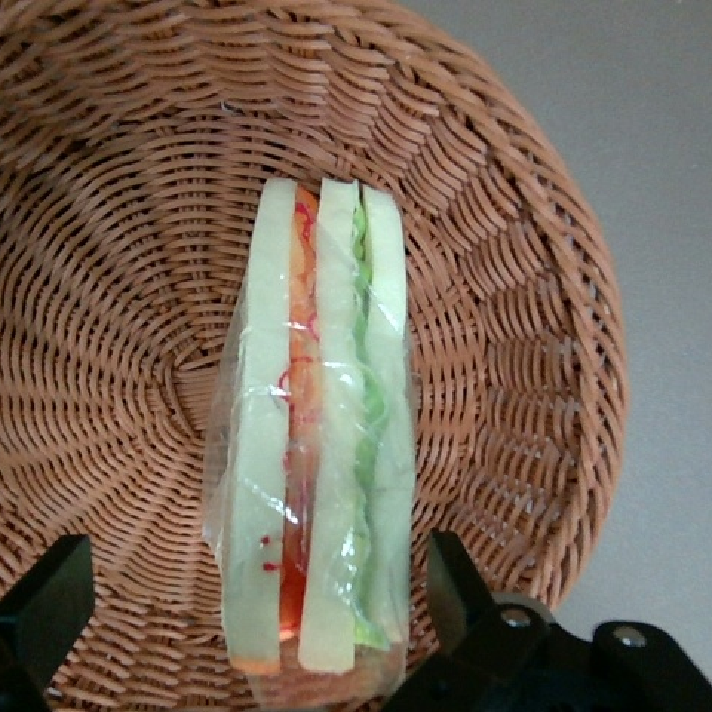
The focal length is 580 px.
- Going 20 centimetres along the direction the fingers point: short of the reddish-brown wicker basket @ (40,297) still?
- No
- Relative to my fingertips, how far to the side is the reddish-brown wicker basket @ (40,297)?
- My estimate is 11 centimetres to the left.
- Please say distance from gripper finger tip until the sandwich @ (315,445).
- Approximately 4 centimetres.
